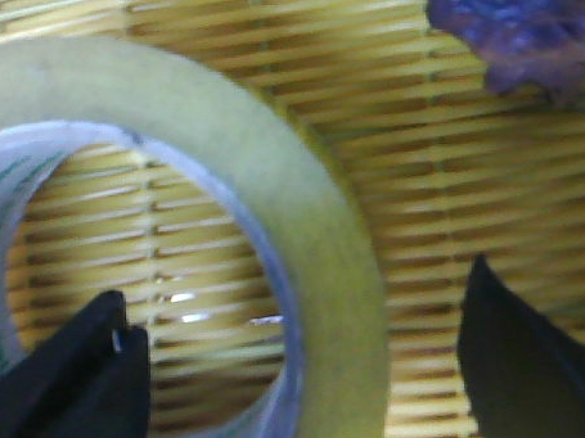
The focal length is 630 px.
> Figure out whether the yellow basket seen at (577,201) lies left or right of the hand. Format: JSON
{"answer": "right"}
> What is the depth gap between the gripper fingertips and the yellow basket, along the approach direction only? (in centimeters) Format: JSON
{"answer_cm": 3.6}
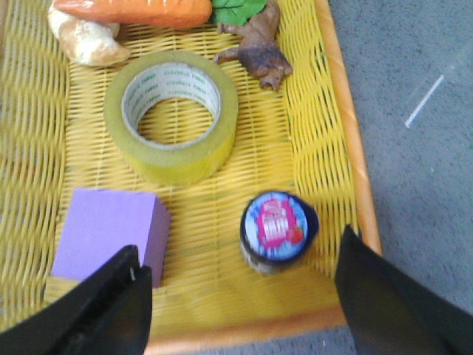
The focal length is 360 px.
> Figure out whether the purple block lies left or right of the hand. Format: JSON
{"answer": "left"}
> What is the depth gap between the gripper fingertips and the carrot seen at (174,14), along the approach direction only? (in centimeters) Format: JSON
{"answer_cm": 28.3}
